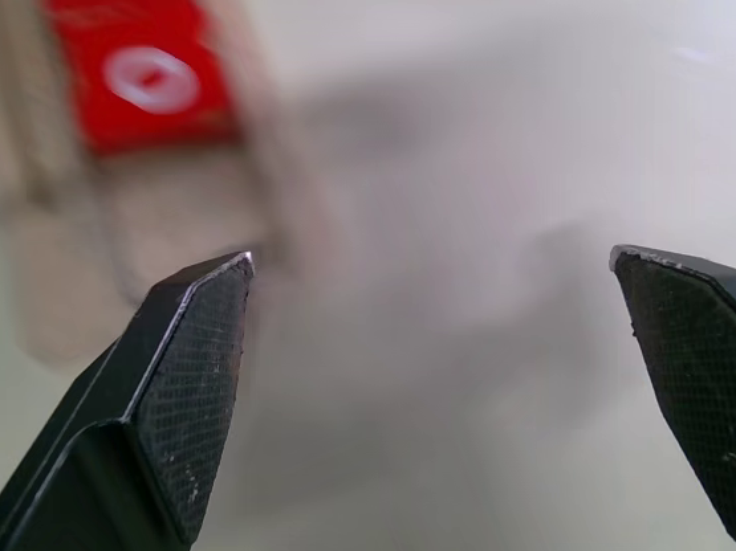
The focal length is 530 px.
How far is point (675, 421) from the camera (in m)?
0.082
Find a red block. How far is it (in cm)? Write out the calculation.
Pixel: (131, 25)
Endpoints: (64, 48), (202, 10)
Apparent span = √((202 - 64)² + (48 - 10)²) = 143 px
Actual span ≈ 3.0 cm
Depth = focal length × actual span / apparent span = 530 × 3.0 / 143 = 11.1 cm
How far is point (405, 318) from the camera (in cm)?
11.8
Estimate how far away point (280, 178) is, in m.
0.122
